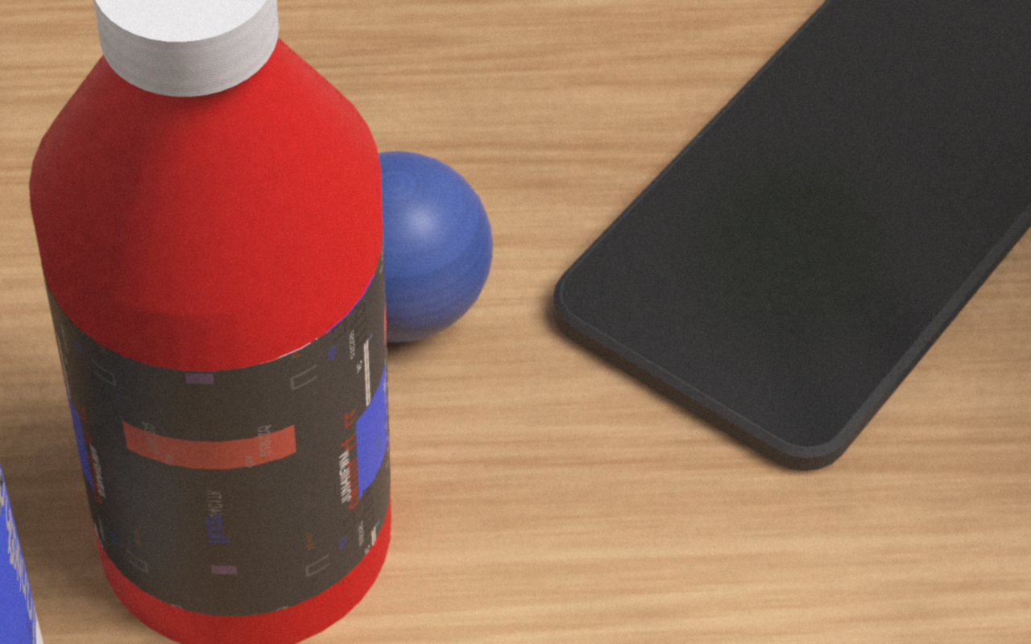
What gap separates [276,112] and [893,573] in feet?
0.618

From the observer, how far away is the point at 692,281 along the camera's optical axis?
1.919 ft

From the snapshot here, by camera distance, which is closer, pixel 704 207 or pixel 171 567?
pixel 171 567

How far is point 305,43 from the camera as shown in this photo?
639 millimetres

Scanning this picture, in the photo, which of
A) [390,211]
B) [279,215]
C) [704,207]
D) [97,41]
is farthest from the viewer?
[97,41]

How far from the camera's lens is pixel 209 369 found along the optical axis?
0.454 metres

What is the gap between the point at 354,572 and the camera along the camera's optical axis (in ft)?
1.737

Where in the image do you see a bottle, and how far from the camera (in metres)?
[220,322], 0.443 metres

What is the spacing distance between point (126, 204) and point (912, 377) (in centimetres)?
21.5

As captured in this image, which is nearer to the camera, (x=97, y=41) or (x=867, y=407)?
(x=867, y=407)

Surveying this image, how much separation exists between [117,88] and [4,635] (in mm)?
103

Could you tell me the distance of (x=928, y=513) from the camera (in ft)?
1.828

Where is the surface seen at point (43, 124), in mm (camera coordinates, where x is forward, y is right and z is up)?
(621, -115, 48)

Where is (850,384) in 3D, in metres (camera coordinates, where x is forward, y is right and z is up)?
(0.568, 0.074, -0.014)

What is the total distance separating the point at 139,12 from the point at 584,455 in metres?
0.186

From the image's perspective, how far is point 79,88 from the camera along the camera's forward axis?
0.450 meters

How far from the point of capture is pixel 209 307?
17.34 inches

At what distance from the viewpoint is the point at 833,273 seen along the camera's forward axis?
0.587 meters
